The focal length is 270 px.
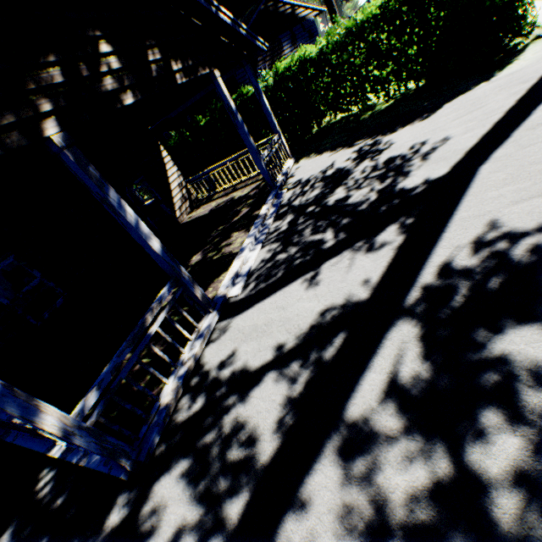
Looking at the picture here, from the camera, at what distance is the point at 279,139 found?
9953 millimetres

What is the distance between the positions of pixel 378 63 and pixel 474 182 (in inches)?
282

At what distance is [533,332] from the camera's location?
256 cm

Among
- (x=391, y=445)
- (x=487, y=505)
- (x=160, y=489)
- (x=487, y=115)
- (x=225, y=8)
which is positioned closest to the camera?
(x=487, y=505)

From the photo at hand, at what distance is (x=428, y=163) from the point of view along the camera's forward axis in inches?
224

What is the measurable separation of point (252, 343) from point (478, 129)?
21.1ft

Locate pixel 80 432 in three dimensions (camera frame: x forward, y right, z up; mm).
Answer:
(3012, -2122, -1793)

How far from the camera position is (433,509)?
2.04 metres

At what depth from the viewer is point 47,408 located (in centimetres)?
281

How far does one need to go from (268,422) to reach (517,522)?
7.08 feet

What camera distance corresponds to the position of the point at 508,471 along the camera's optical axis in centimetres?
200

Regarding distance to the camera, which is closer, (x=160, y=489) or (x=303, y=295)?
(x=160, y=489)

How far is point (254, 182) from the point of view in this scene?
1070cm

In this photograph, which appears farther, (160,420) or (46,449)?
(46,449)

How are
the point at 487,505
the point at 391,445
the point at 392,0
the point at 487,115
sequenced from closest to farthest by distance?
the point at 487,505
the point at 391,445
the point at 487,115
the point at 392,0

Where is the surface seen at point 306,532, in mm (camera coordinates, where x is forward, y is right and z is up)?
(2291, 297, -2209)

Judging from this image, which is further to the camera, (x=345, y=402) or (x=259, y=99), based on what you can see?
(x=259, y=99)

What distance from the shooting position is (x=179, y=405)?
405 cm

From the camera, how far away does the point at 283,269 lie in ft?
17.7

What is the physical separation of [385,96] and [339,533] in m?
11.5

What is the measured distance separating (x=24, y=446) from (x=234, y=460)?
451cm

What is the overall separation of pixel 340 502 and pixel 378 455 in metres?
0.52

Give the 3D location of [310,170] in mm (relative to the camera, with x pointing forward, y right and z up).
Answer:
(8906, 1294, 3298)
